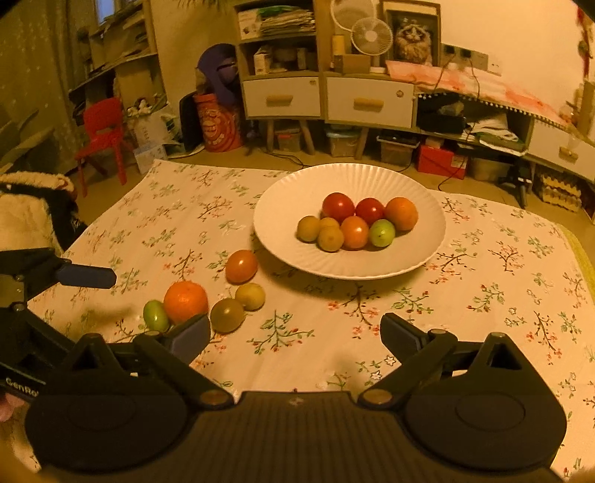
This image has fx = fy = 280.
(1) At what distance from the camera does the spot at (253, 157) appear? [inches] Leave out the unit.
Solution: 51.5
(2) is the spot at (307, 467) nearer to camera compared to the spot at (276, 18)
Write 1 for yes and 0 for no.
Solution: 1
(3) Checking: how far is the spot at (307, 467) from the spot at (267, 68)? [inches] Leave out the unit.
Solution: 52.2
